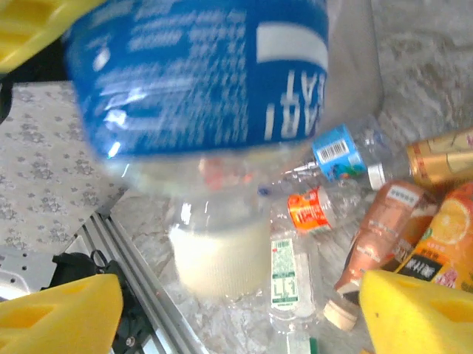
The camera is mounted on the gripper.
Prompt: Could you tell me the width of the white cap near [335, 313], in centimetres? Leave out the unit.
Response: 1.8

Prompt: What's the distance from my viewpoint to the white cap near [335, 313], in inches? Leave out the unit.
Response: 11.7

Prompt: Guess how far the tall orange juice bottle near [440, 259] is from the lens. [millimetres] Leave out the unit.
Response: 250

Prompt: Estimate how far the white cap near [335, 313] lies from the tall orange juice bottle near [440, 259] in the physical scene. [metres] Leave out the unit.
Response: 0.114

